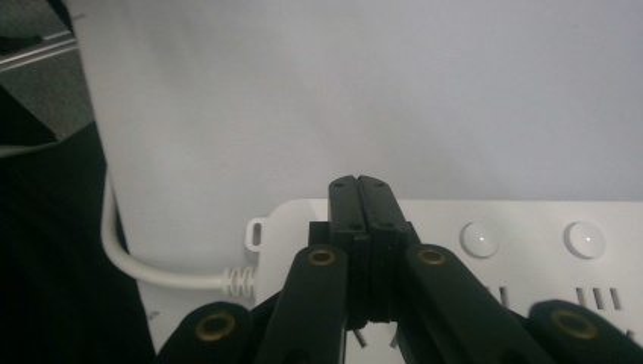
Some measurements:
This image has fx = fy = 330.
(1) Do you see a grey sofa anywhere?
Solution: no
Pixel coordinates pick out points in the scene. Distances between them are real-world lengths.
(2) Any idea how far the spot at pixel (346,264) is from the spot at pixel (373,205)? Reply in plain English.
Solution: The straight-line distance between the spot at pixel (346,264) and the spot at pixel (373,205) is 0.8 in.
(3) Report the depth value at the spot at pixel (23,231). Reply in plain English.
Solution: The spot at pixel (23,231) sits 8.5 in from the camera.
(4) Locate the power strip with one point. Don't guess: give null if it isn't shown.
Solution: (531,243)
